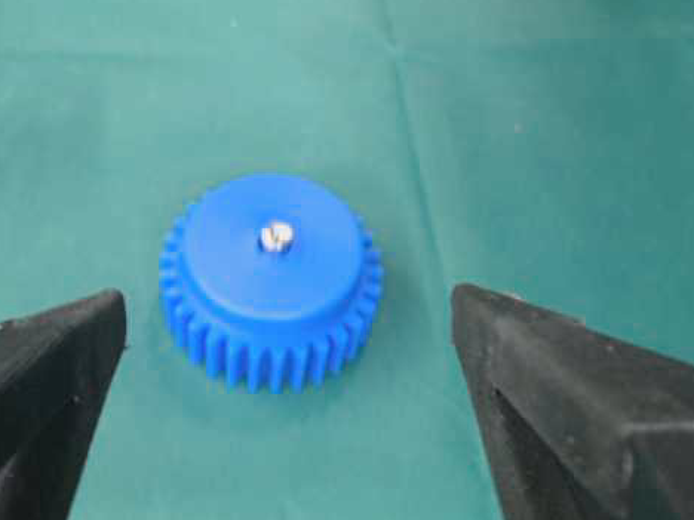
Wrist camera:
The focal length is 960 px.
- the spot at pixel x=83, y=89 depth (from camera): 45.9 centimetres
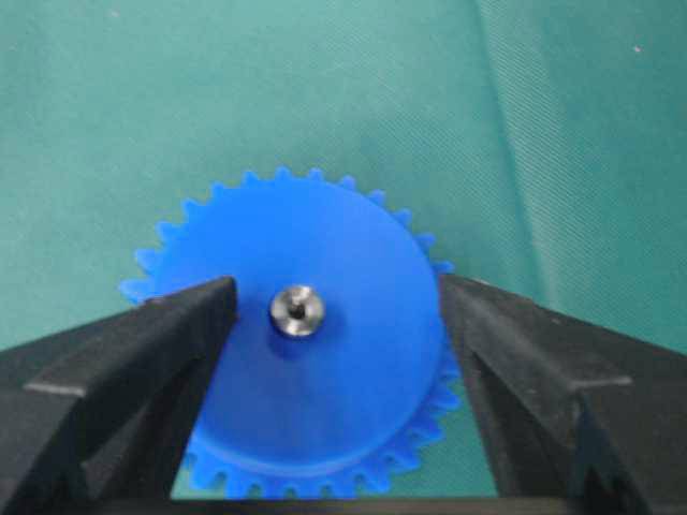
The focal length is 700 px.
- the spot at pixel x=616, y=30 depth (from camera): 22.4 centimetres
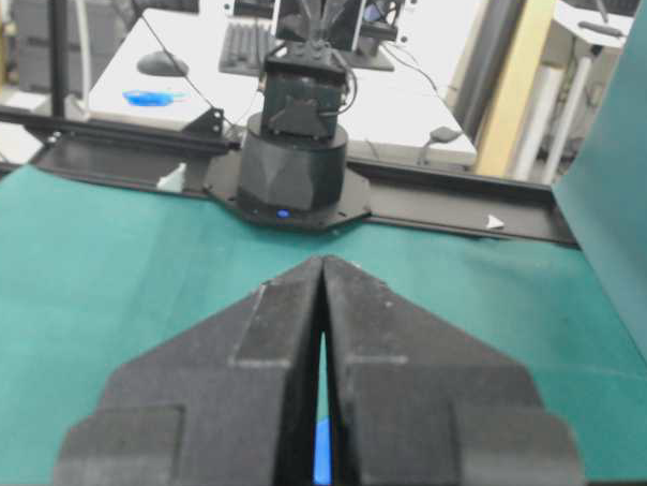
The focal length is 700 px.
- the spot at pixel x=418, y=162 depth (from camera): 114.2 centimetres
